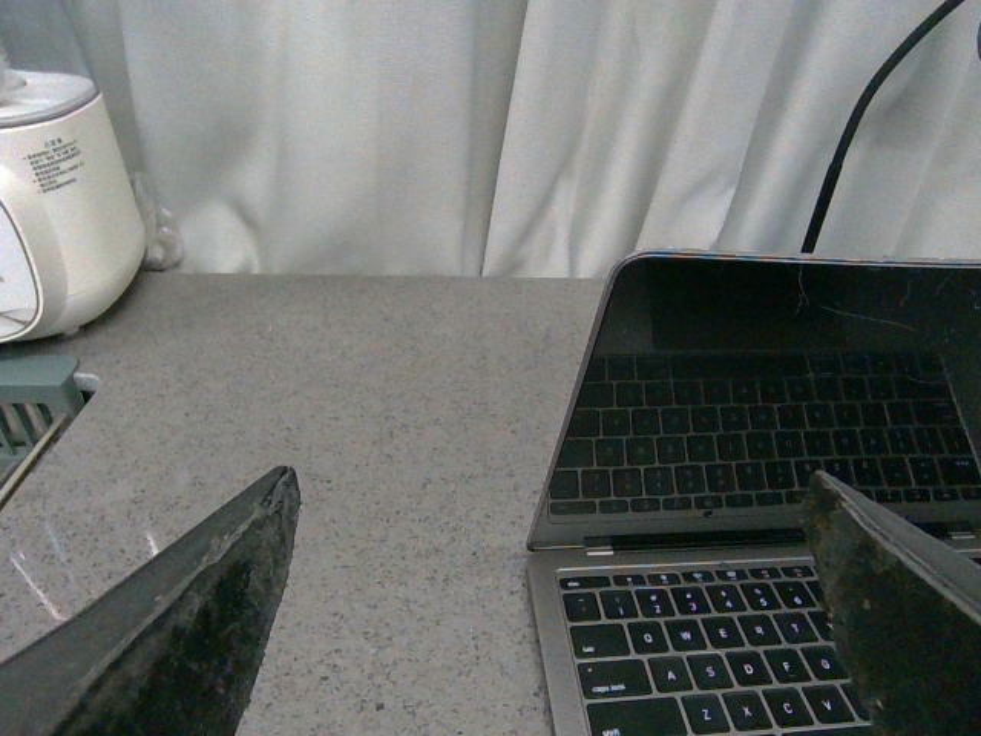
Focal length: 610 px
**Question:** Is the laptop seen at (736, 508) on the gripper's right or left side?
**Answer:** Right, judging by the image.

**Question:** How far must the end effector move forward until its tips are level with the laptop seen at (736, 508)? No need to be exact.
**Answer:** About 17 cm, forward only.

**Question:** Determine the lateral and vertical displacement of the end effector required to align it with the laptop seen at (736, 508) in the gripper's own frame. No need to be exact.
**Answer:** Move the gripper 12 cm right and 16 cm down.

